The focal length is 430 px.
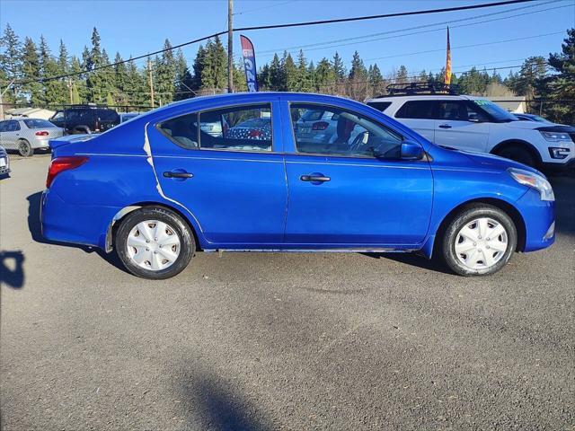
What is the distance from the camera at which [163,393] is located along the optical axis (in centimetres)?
252

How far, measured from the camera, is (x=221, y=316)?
348cm

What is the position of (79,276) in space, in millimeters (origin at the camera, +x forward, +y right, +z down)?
(4293, -2054, 599)

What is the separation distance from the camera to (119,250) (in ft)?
13.2

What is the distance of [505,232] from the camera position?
416 cm

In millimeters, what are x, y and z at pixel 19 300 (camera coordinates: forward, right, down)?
(3791, -2338, 740)

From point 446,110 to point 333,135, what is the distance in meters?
6.29

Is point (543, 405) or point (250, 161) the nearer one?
point (543, 405)

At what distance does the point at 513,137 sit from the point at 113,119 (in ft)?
61.8

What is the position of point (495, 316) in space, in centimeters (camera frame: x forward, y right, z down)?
(348, 167, 81)

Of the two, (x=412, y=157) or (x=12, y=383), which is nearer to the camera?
(x=12, y=383)

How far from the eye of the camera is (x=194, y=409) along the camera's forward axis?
2383 mm

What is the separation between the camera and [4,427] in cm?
226

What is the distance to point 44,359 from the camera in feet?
9.45

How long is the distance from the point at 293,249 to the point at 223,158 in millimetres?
1079

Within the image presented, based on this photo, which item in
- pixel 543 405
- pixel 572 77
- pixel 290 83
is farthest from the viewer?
pixel 290 83

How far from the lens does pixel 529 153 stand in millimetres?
8945

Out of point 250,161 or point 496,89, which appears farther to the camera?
point 496,89

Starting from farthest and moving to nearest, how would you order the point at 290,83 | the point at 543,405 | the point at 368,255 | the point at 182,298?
the point at 290,83, the point at 368,255, the point at 182,298, the point at 543,405

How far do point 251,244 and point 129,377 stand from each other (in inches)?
67.6

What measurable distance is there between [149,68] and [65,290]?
63.6m

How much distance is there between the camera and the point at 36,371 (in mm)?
2750

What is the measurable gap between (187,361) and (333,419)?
3.50 feet
